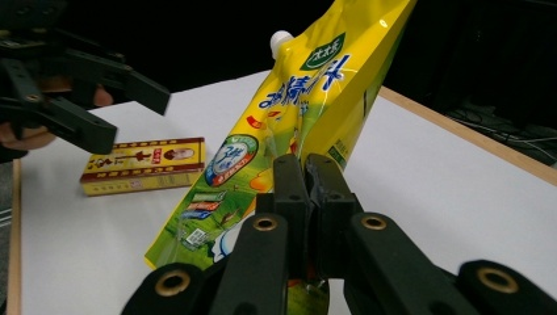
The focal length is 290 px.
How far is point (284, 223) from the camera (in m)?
0.068
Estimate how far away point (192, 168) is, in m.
0.297
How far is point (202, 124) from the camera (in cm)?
40.4
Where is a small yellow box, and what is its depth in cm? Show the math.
Pixel: (156, 164)
Edges: (83, 172), (203, 159)
Apparent size = √((203 − 83)² + (172 − 159)²) = 121 px
Actual size ≈ 11.9 cm
Depth = focal length × actual size ÷ apparent size = 290 × 11.9 ÷ 121 = 28.5 cm
